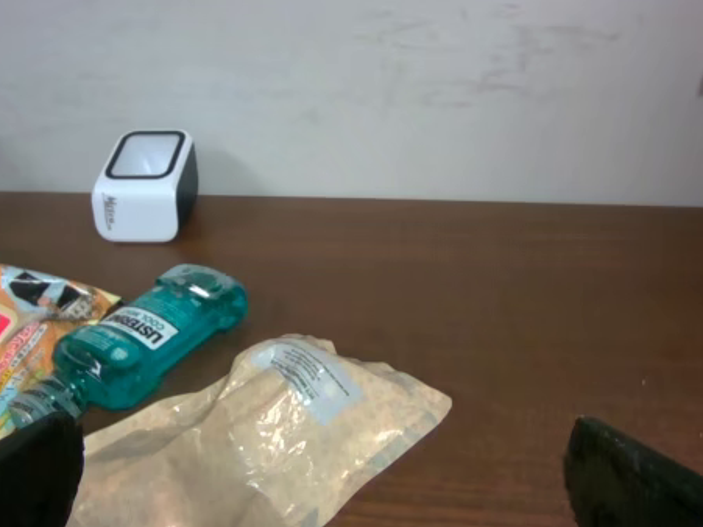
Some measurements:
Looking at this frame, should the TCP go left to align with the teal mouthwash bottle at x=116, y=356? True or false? true
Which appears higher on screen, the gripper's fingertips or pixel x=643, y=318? In the photo, pixel x=643, y=318 appears higher than the gripper's fingertips.
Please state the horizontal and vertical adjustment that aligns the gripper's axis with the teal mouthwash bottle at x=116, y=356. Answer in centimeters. It's 13 cm to the left and 12 cm down.
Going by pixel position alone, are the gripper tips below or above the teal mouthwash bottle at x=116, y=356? The gripper tips appear below the teal mouthwash bottle at x=116, y=356 in the shot.
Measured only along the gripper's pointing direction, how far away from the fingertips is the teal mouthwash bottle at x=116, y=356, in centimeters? That'd be 19 cm.
